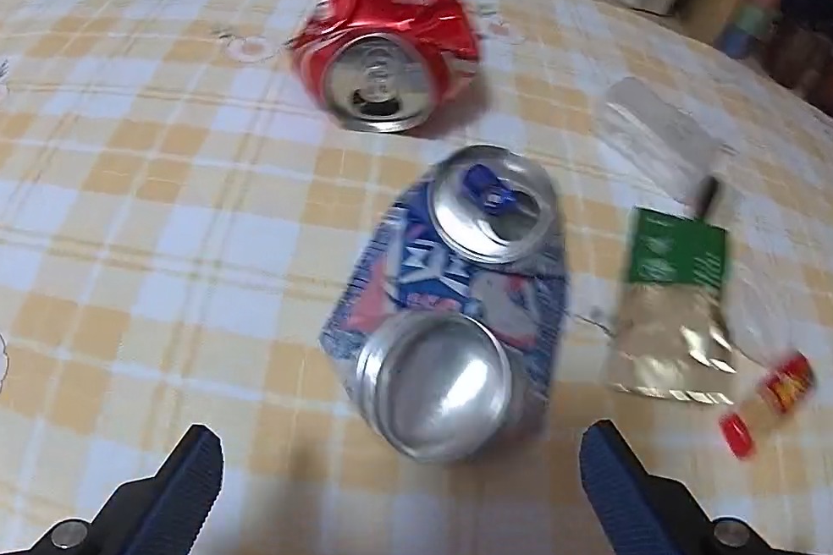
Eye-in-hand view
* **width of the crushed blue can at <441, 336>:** 8.6 cm.
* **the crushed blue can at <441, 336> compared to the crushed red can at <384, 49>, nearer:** The crushed blue can.
